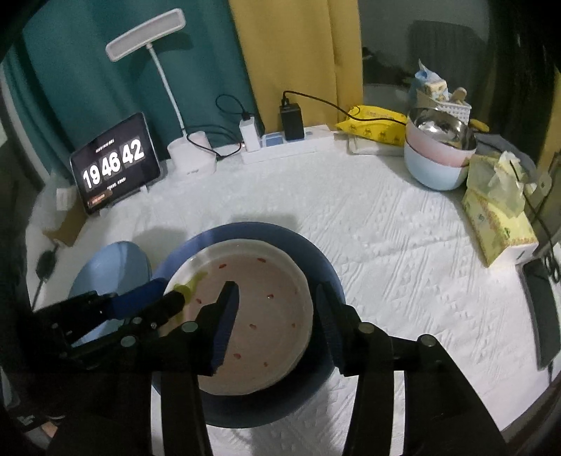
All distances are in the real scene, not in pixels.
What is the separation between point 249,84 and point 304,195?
283 millimetres

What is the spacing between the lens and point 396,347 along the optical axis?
6.4 cm

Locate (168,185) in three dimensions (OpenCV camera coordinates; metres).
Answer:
(-0.240, -0.096, 0.422)

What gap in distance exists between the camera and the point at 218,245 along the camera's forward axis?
0.177m

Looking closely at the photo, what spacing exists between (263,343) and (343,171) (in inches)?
11.57

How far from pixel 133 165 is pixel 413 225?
1.814 feet

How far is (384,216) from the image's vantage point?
0.872 ft

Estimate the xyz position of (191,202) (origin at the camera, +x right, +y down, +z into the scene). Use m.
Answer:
(-0.156, -0.047, 0.364)

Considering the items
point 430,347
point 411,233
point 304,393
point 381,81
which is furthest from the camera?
point 381,81

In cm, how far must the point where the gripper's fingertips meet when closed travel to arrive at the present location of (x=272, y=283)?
3.9

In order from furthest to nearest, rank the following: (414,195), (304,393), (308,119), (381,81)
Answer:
(381,81) > (308,119) > (414,195) > (304,393)

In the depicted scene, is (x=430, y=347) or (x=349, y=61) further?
(x=349, y=61)

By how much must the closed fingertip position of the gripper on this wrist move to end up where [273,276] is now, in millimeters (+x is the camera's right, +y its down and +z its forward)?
(-5, 1, 38)

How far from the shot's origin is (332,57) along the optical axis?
29.3 cm

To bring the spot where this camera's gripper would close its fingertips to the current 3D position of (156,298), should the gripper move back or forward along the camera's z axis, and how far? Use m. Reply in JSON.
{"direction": "forward", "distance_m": 0.025}

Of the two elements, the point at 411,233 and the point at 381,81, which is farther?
the point at 381,81

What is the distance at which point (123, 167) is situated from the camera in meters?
0.393

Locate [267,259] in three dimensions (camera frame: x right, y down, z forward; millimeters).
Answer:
(-8, 24, 168)

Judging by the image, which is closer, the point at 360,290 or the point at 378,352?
the point at 378,352

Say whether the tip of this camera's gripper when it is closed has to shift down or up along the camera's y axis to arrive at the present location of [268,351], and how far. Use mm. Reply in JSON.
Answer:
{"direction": "down", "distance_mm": 58}

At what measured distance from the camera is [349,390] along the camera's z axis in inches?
5.73

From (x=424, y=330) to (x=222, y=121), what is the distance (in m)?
0.505

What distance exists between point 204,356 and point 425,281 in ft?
0.757

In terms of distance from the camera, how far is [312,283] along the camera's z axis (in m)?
0.147

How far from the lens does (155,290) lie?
6.15 inches

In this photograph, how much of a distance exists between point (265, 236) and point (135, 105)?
1.606ft

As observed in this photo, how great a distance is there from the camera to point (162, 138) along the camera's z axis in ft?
1.412
